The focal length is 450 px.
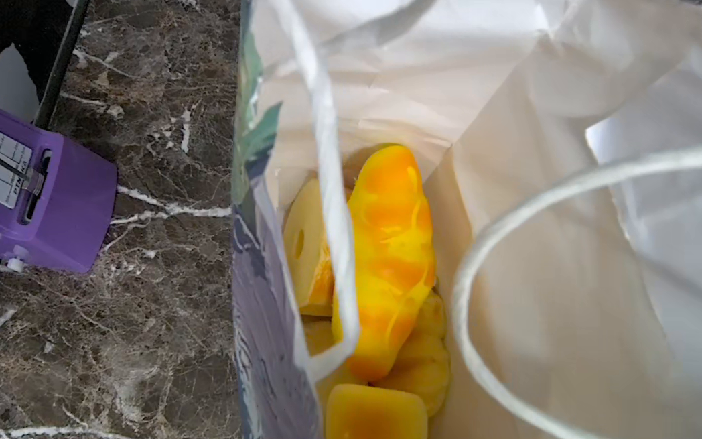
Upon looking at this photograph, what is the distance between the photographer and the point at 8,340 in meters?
0.337

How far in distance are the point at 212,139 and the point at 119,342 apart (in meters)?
0.179

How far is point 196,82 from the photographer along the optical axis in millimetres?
414

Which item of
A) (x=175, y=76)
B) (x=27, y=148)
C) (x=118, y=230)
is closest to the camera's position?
(x=27, y=148)

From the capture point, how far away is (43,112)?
0.452m

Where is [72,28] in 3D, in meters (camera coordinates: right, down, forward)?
(-0.282, -0.180, 0.441)

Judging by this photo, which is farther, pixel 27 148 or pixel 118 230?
pixel 118 230

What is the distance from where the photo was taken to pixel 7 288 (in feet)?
1.153

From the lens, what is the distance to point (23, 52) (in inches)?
17.03

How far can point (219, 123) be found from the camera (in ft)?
1.313

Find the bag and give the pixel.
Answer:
(581,289)

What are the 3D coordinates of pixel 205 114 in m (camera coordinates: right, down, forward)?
(-0.133, -0.088, 0.403)

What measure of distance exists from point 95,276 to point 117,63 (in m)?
0.195

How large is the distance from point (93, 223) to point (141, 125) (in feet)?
0.320

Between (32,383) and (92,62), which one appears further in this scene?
(92,62)

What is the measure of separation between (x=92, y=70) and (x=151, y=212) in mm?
154

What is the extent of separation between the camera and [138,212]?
1.224 ft

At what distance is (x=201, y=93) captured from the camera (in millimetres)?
410
